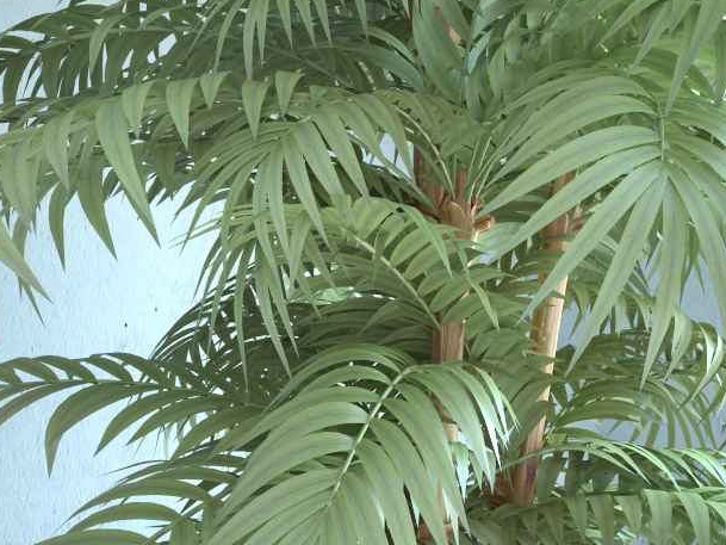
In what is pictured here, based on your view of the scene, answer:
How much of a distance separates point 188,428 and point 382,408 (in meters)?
1.07

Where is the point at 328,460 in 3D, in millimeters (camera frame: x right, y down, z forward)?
(-24, 131, 731)

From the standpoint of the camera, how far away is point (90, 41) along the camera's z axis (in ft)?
2.81

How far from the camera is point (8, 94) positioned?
86 cm

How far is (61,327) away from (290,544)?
4.17ft

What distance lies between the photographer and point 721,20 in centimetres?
60

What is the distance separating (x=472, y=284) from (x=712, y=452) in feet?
5.58

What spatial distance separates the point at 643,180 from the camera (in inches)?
19.7

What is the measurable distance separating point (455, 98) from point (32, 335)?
1.15 metres

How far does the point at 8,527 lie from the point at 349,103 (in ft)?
4.48

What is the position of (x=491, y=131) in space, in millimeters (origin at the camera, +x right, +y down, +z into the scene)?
(94, -103, 781)

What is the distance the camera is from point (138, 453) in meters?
1.88

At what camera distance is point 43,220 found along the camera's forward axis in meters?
1.76

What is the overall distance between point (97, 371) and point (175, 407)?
1127 mm

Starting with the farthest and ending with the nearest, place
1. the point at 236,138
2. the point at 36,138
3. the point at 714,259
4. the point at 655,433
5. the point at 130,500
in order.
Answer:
the point at 130,500, the point at 655,433, the point at 236,138, the point at 36,138, the point at 714,259

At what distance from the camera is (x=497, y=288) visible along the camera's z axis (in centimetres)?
89

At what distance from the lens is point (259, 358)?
0.98 metres

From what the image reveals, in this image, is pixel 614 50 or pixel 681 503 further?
pixel 681 503

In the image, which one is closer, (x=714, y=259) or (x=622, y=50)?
(x=714, y=259)

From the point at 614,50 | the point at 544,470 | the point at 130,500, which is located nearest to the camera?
the point at 614,50

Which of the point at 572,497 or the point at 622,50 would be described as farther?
the point at 572,497

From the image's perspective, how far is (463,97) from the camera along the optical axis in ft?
2.74

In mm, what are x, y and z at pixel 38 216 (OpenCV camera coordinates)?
(-541, -93, 1757)
